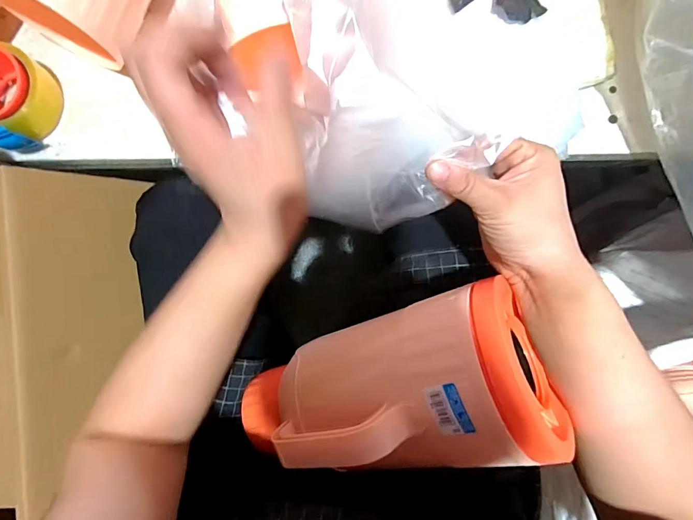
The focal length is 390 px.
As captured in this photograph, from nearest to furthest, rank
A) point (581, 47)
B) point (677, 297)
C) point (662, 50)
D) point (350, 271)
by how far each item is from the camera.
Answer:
point (662, 50) → point (581, 47) → point (677, 297) → point (350, 271)

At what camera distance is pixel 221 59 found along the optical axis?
0.223 metres

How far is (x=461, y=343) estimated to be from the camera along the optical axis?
27.5cm

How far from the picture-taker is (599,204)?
91.0cm

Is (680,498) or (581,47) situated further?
(581,47)

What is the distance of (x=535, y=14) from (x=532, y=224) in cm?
24.7

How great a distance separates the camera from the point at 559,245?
0.289m

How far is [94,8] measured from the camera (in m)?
0.331

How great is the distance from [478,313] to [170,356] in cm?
22.1

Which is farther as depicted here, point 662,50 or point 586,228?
point 586,228

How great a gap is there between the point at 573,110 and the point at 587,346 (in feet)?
0.825

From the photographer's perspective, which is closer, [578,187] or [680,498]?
[680,498]

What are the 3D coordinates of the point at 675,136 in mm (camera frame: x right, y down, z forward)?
(301, -115, 402)

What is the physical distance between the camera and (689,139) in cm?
39.6

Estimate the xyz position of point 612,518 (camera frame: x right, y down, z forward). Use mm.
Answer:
(206, 203, 335)

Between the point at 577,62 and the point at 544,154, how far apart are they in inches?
7.66

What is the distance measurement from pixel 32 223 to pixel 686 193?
686 mm

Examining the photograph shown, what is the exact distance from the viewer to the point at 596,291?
29.3 centimetres

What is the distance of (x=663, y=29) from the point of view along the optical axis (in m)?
0.371

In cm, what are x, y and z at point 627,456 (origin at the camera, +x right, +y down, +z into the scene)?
(19.8, 14.1, 30.6)

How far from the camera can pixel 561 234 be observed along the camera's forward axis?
0.292 m

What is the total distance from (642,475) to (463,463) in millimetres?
121

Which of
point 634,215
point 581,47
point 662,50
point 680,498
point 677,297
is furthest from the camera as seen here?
point 634,215
